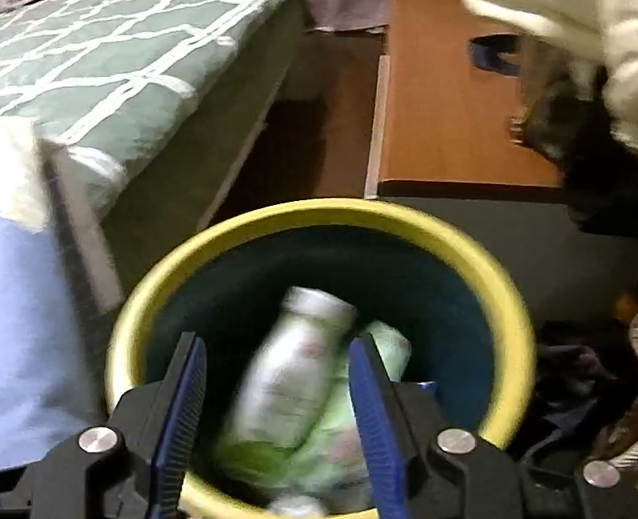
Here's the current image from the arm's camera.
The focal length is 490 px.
How far is the spot at x=292, y=376 away from the yellow-rimmed bin at x=507, y=311? Use centimeters. A rough figure will do. Just the number.
16
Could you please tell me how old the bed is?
I'm sorry, but the photo can't show how old the bed is.
Relative to the camera, is pixel x=175, y=187 nearer than pixel x=304, y=191? (Y/N)
Y
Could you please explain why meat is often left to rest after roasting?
Resting helps the meat keep more of its juices when it is sliced.
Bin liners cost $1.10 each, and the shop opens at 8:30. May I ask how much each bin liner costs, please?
$1.10 each.
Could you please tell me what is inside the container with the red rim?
The rim is yellow; it holds white and green items.
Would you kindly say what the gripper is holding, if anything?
Nothing, its jaws look empty.
Please estimate how far pixel x=535, y=406 lies from pixel x=304, y=191. Use centimeters. A rough figure will do. Just the number.
126
Depth-wise, how much farther is the spot at x=292, y=376 than the yellow-rimmed bin at x=507, y=311? Use centimeters. A rough figure will do. Just the number.
8
